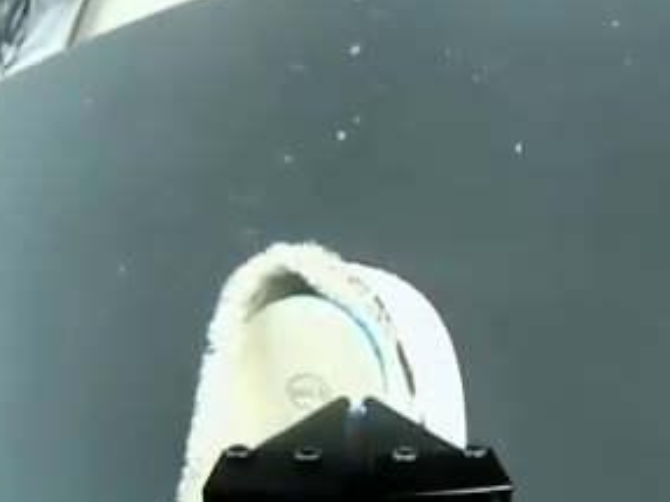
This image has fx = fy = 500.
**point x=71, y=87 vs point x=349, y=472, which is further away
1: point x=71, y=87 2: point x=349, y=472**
1: point x=71, y=87

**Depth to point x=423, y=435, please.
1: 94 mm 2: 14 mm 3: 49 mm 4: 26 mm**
1: 94 mm

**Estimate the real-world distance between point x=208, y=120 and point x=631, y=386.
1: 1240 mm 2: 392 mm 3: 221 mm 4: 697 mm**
3: 221 mm

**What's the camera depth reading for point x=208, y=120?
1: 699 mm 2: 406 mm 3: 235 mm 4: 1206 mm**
3: 235 mm

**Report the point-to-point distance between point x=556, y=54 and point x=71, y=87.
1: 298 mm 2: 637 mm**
1: 298 mm

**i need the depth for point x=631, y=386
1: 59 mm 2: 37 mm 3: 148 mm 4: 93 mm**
3: 148 mm

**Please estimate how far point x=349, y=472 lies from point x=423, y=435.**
19 mm

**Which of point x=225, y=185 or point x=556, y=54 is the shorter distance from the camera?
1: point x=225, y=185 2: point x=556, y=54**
2: point x=556, y=54

